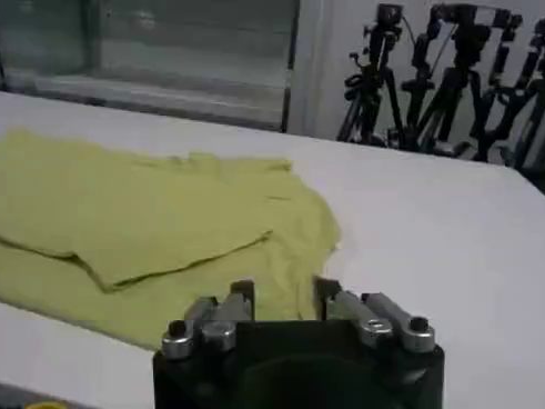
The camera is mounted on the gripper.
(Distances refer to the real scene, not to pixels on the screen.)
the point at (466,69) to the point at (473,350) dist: 113.1 cm
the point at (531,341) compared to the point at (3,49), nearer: The point at (531,341)
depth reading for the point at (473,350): 26.4 cm
